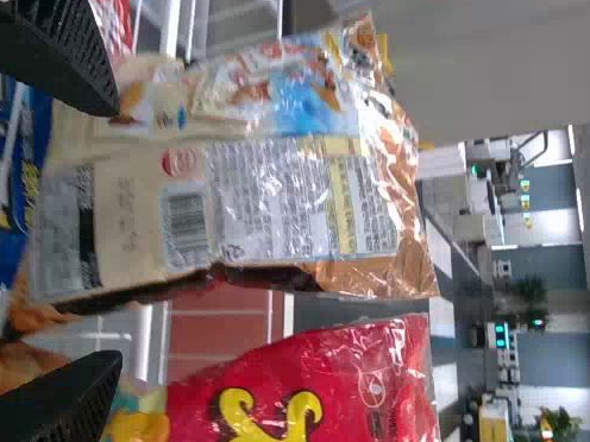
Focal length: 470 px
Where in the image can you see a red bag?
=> (314, 423)
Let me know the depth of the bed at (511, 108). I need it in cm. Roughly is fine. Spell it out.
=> No bed in view.
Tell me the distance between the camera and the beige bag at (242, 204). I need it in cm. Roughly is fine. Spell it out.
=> Twenty-one centimetres.
